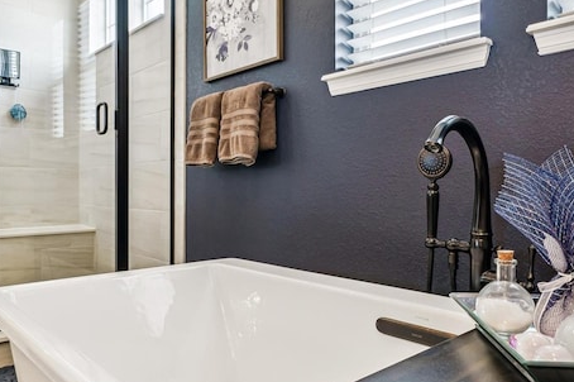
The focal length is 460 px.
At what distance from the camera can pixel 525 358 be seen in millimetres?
610

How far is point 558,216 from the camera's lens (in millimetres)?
871

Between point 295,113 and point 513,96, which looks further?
point 295,113

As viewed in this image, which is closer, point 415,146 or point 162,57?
point 415,146

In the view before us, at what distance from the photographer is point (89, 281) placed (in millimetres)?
1531

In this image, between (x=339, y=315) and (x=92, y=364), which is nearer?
(x=92, y=364)

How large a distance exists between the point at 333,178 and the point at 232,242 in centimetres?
75

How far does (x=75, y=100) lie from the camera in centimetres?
310

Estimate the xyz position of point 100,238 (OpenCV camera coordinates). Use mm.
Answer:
(-1149, 294, 2831)

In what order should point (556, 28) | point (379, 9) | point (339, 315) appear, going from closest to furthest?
1. point (556, 28)
2. point (339, 315)
3. point (379, 9)

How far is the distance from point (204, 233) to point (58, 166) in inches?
53.0

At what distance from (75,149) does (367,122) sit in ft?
7.27

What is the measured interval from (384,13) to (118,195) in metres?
1.86

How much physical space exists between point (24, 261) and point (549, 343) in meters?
2.79

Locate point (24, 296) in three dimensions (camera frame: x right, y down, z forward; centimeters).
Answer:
(-77, 31, 136)

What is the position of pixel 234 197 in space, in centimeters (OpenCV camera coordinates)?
(-26, 4, 225)

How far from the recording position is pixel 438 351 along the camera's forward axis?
0.70 metres

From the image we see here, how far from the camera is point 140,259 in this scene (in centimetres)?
278

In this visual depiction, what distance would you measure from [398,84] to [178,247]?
5.41ft

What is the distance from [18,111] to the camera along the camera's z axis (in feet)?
9.61

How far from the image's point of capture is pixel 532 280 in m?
1.03

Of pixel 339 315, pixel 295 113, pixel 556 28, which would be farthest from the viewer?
pixel 295 113

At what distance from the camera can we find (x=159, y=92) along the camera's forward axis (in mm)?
2736
